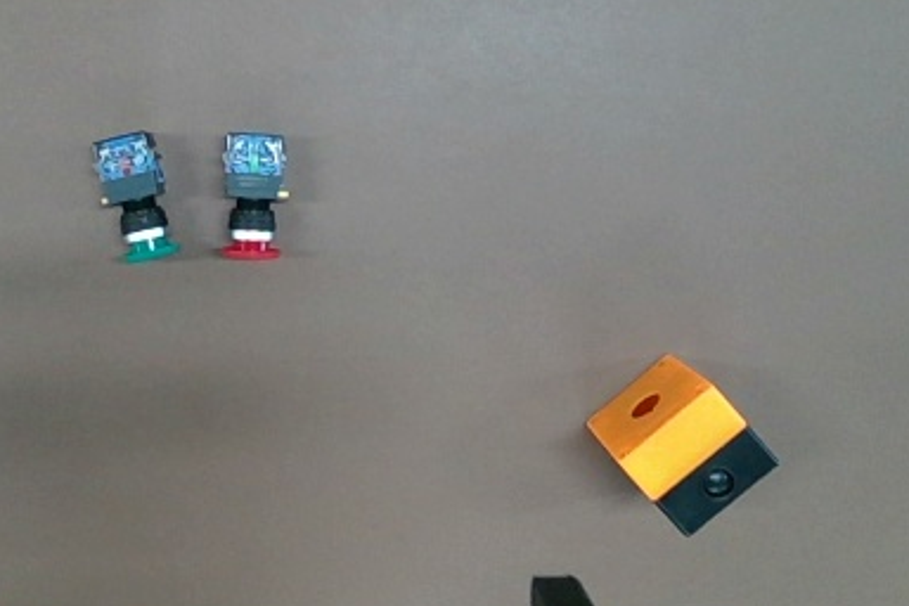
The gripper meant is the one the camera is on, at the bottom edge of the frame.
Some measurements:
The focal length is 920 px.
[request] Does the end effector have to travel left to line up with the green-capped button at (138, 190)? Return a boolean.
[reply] true
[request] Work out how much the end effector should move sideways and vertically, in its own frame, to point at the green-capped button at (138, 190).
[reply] 9.9 cm left, 5.7 cm up
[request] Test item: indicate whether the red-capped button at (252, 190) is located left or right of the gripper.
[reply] left
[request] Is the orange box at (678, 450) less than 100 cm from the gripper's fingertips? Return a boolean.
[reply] true
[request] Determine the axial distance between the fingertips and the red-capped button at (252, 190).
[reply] around 40.7 cm
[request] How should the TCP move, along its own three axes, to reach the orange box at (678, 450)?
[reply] 22.2 cm right, 9.3 cm down, 35.9 cm forward
